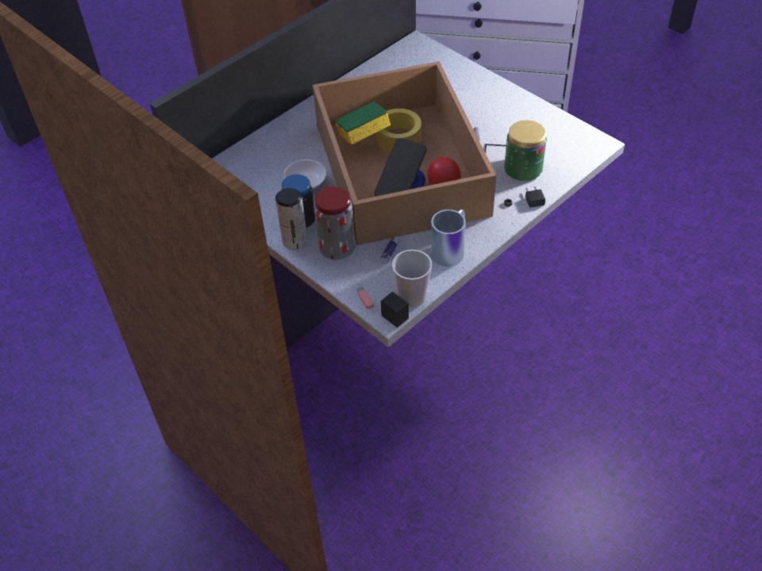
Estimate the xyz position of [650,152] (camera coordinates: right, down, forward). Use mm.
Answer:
(976, -481, 3381)

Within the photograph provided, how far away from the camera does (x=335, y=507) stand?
251.4 cm

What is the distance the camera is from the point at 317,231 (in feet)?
6.194

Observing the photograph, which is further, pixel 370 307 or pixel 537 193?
pixel 537 193

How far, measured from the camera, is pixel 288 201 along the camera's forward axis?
1.854 m

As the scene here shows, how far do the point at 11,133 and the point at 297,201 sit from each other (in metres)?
2.067

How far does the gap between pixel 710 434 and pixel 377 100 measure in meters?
1.340

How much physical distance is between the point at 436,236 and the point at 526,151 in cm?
30.7

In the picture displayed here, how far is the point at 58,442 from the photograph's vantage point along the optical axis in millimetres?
2675

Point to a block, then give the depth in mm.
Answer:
(394, 309), 1776 mm

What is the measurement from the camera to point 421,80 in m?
2.172

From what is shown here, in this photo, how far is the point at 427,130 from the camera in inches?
85.78

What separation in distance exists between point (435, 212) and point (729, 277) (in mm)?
1456

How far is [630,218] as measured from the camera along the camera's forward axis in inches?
124.89

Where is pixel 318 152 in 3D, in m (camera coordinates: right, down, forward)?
(-0.143, -0.306, 2.145)

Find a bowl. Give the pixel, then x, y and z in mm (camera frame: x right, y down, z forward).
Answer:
(307, 170), at (-165, -260, 2099)

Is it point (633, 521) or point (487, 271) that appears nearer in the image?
point (633, 521)

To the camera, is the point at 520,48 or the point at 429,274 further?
the point at 520,48

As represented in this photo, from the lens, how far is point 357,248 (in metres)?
1.948
